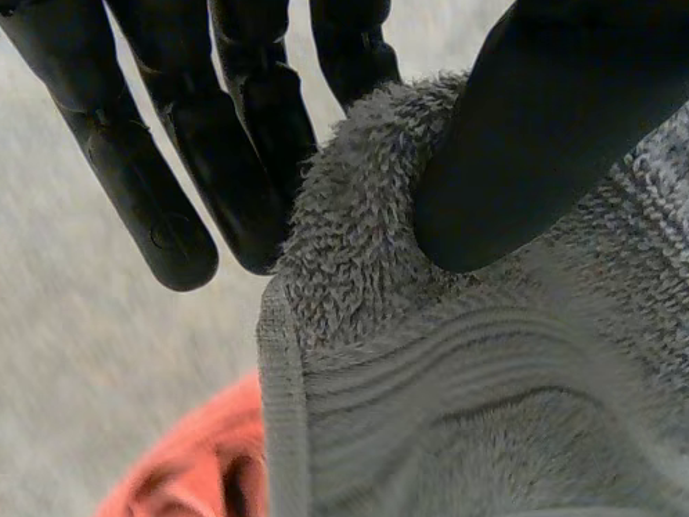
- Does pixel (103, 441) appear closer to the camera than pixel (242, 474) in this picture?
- no
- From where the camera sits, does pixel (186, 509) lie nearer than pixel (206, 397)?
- yes
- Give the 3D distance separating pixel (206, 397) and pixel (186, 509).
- About 31.4 centimeters apart.
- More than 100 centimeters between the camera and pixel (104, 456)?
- no
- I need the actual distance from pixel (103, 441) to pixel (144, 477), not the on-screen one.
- Around 28.3 centimeters, point to point.
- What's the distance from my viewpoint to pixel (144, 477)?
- Somewhere near 42.8 centimeters.
